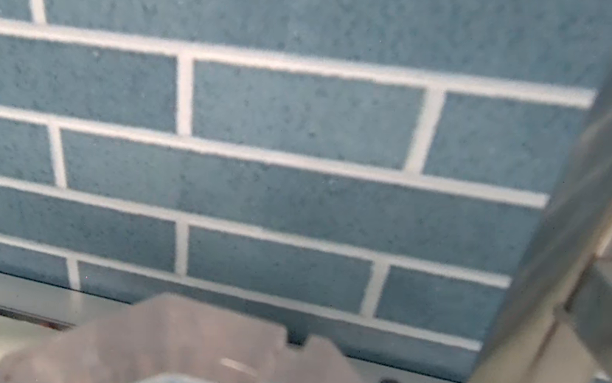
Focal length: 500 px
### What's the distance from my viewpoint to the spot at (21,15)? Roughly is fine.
Around 18cm.

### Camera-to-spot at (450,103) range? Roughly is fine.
I'd say 20cm.

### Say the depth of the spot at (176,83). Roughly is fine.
Approximately 20cm.

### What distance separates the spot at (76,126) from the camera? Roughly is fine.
Its depth is about 21cm.

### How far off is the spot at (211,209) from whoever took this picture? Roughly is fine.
The spot at (211,209) sits about 23cm away.

